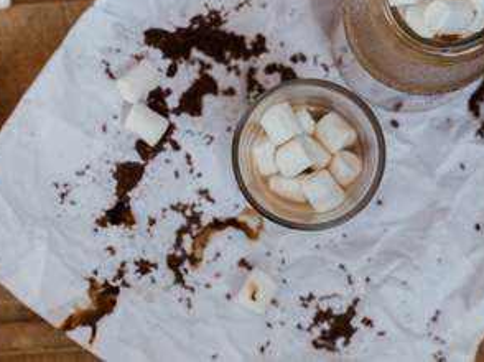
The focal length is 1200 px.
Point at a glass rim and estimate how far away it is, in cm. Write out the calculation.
Pixel: (374, 178)
Opposite edges: (234, 173), (384, 139)
Apparent size = √((384 − 234)² + (173 − 139)²) = 154 px
True size ≈ 8.1 cm
Distance from the camera = focal length × true size ÷ apparent size = 1200 × 8.1 ÷ 154 = 63.1 cm
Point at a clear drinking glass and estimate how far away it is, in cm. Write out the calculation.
Pixel: (320, 102)
Opposite edges: (247, 199), (369, 109)
Apparent size = √((369 − 247)² + (199 − 109)²) = 152 px
True size ≈ 8.1 cm
Distance from the camera = focal length × true size ÷ apparent size = 1200 × 8.1 ÷ 152 = 63.9 cm
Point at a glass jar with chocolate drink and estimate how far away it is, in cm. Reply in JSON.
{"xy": [423, 17], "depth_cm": 56.6}
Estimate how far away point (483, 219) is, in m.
0.664
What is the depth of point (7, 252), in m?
0.653
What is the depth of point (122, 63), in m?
0.662
